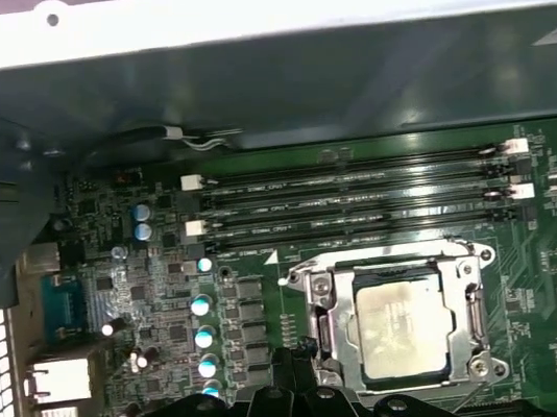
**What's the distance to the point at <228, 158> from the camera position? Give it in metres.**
0.203 metres

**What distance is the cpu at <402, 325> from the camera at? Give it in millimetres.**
196 millimetres

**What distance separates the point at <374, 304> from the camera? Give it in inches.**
7.7 inches

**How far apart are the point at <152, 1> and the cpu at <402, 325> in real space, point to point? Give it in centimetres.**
18.2 centimetres

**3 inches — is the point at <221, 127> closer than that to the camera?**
no

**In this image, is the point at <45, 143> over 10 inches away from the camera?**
no

